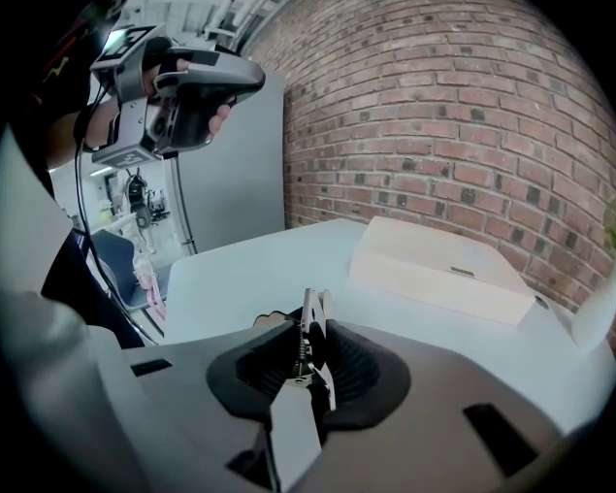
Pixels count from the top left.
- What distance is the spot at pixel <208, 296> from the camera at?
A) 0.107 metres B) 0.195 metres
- B
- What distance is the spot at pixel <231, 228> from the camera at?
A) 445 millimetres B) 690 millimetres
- B
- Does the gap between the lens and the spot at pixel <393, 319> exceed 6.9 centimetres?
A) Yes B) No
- A
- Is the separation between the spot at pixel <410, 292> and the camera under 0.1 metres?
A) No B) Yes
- A
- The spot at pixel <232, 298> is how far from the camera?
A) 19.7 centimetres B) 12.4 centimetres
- A
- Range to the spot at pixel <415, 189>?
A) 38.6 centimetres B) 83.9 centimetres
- A
